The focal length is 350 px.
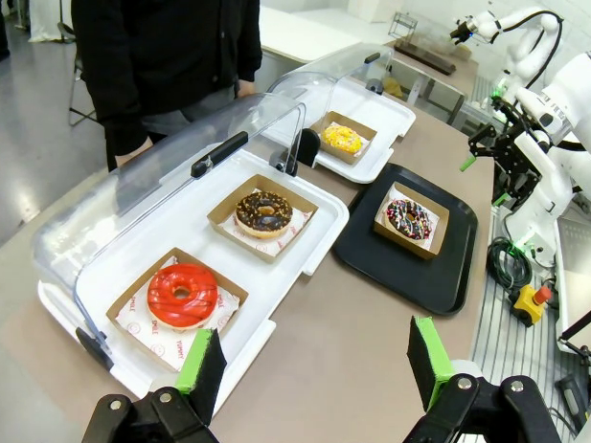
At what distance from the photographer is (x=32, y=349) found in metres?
0.353

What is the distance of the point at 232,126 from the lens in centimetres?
45.0

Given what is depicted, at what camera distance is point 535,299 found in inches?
28.39

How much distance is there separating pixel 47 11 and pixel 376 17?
3.318 metres

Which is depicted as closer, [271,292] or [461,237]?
[271,292]

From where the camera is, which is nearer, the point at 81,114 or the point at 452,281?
the point at 452,281

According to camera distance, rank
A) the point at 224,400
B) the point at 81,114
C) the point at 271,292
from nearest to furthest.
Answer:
the point at 224,400 < the point at 271,292 < the point at 81,114

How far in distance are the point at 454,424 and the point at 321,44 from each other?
4.715ft

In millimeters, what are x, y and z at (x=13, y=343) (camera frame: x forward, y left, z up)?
(348, 394, -168)

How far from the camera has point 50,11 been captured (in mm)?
2477

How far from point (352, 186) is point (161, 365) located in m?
0.503

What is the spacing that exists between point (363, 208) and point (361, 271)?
16.1cm

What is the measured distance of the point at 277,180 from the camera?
2.122 feet

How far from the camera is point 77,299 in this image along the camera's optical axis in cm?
27.8

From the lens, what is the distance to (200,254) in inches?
20.30

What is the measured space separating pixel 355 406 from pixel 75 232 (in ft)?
1.296

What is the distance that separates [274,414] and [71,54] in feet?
11.927

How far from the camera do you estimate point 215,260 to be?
0.513 meters

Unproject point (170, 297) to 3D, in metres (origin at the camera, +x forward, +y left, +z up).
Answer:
(0.424, 0.162, -0.098)

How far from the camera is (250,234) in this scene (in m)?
0.553

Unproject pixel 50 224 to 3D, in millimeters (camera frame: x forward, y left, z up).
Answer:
(302, 258, -2)

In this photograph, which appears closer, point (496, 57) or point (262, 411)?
point (262, 411)

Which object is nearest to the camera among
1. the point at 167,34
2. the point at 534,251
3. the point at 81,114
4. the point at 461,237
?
the point at 167,34
